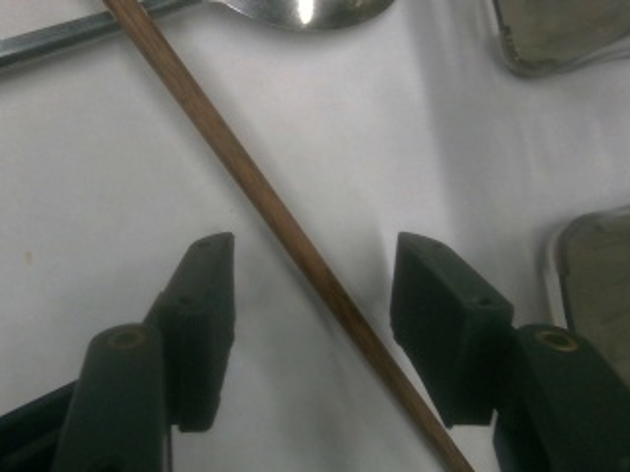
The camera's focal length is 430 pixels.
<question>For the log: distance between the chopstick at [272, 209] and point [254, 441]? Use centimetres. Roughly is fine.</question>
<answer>Close to 6 centimetres.</answer>
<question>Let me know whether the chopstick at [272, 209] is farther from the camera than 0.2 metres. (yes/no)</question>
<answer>No</answer>
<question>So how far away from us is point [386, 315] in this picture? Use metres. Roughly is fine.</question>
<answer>About 0.12 metres.</answer>
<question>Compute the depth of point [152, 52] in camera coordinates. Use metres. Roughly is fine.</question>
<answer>Somewhere near 0.10 metres.</answer>
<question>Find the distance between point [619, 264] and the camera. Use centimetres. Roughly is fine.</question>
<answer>That's 10 centimetres.</answer>
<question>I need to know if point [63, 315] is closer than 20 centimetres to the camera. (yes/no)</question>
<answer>Yes</answer>
